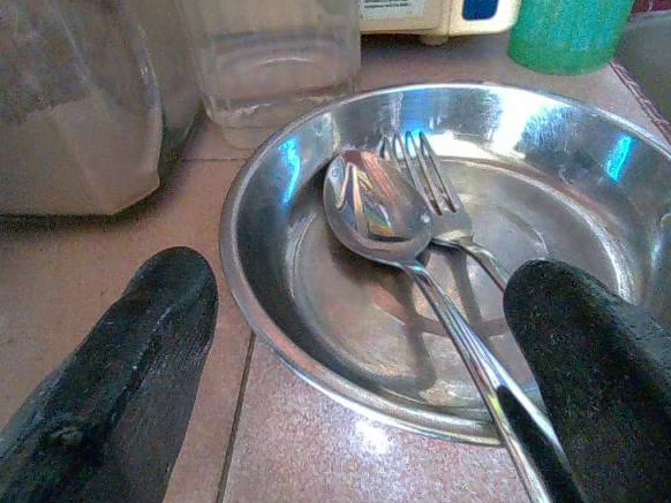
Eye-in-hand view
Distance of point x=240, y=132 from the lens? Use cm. around 24.0 centimeters
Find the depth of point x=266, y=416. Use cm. around 14.5 centimeters
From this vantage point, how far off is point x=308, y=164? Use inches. around 7.8 inches
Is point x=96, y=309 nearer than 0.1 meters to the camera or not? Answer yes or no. no
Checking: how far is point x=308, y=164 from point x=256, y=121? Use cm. around 6.1 centimeters
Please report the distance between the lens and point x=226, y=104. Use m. around 0.238 meters
